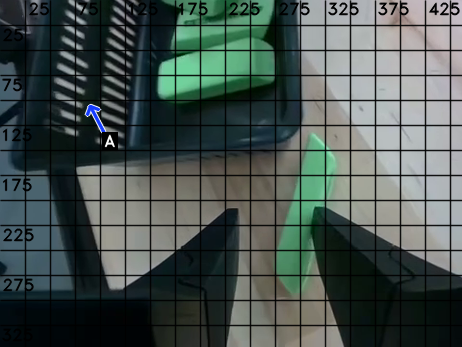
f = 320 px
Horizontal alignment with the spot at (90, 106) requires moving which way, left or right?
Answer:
Left
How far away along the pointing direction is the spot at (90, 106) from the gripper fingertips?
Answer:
6.0 cm
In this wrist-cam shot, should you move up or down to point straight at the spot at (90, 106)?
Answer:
Up
